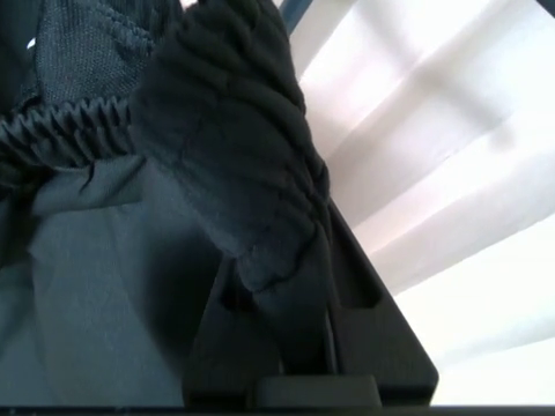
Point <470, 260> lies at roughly 0.613 m from the camera.
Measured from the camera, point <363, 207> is 0.665 m away.
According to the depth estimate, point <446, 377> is 0.800 m from the camera.
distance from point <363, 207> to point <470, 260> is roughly 0.188 m
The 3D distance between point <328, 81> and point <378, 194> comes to 0.205 m.
